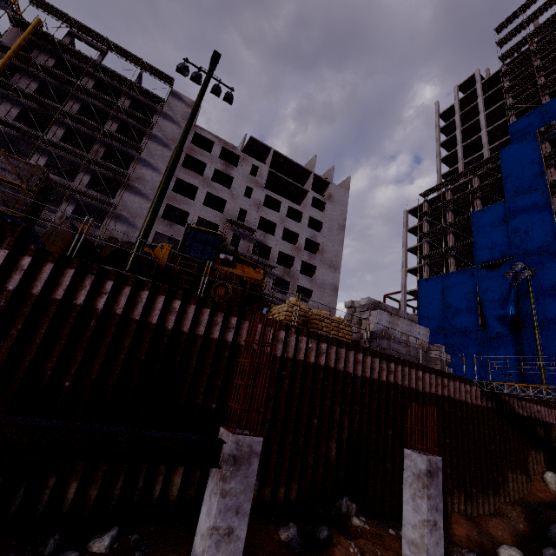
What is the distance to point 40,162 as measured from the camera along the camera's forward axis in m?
28.6

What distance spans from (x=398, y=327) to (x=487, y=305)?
81.4ft

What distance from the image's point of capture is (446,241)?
145 feet

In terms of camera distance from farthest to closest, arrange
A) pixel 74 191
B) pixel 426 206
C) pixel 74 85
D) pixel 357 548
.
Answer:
pixel 426 206 > pixel 74 85 > pixel 74 191 > pixel 357 548

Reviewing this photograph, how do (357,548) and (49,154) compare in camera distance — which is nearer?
(357,548)

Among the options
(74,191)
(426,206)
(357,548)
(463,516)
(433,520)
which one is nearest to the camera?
(433,520)

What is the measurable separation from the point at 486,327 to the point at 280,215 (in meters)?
30.2

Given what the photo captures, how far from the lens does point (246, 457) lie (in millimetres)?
4668

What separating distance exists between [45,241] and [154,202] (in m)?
5.11

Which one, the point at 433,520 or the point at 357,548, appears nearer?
the point at 433,520

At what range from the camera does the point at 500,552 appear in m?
10.4

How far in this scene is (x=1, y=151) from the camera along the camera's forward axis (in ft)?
27.5

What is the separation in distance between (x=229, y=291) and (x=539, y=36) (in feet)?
240

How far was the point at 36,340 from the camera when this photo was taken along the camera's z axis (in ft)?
23.3

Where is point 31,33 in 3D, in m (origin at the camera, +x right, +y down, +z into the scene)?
(-25.72, -25.54, 29.03)

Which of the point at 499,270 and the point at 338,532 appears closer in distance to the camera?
the point at 338,532

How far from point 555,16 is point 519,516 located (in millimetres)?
65133

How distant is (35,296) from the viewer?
7.30 m

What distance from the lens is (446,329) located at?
3553 centimetres

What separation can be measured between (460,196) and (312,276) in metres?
24.6

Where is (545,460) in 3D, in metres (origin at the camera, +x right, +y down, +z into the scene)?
(16.73, 11.45, 17.41)

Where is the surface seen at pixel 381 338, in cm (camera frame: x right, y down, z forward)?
(523, 304, 1399)

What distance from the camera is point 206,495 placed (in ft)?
15.5
